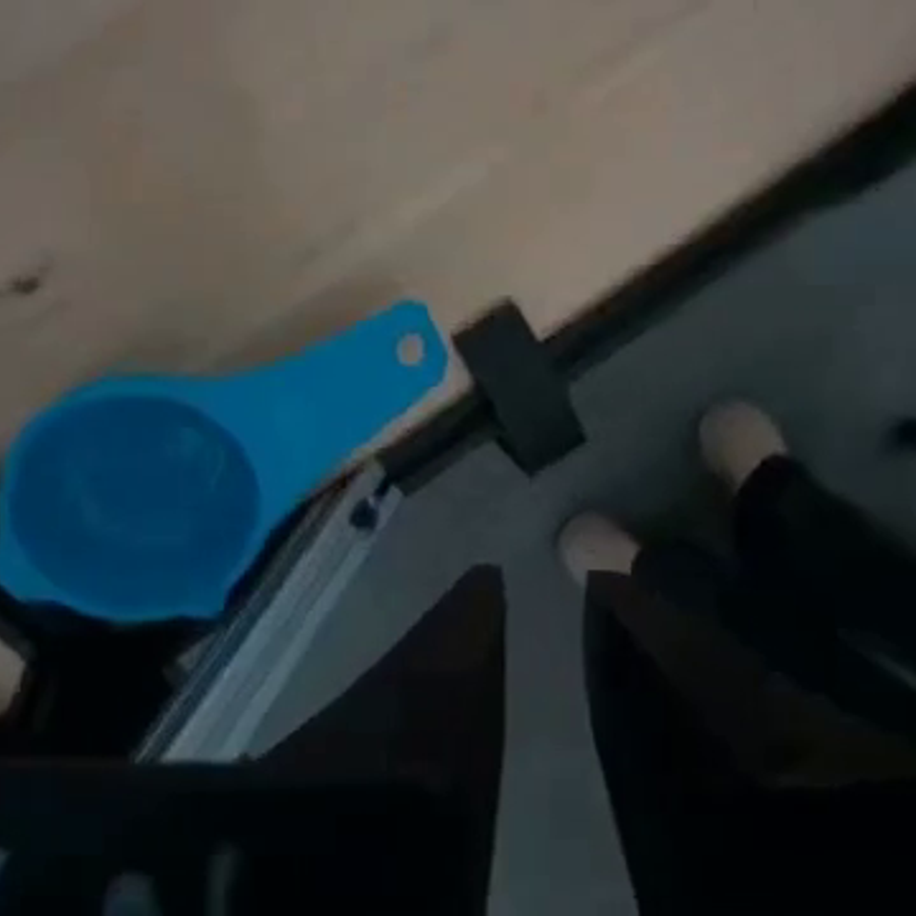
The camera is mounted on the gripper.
1. Is the light blue cup near (125,497) located on the left relative to the gripper in this image?
yes
2. How much reach is still needed along the approach axis to get level with the light blue cup near (125,497)? Measure in meters.
0.149 meters
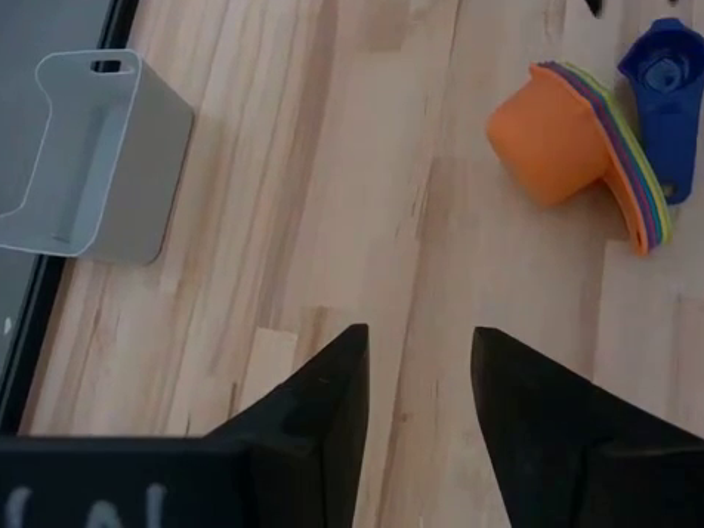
3. Is the dark blue cup near (666,85) located on the left relative to the gripper in this image?
no
4. How much reach is still needed along the approach axis to get level with the dark blue cup near (666,85)? Measure in meters.
0.273 meters
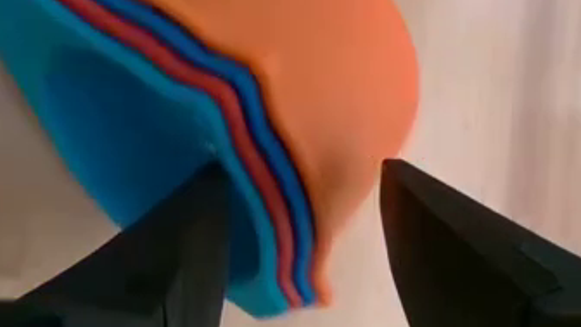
5. Is the nested cups near (227,116) located on the left relative to the gripper in this image?
yes
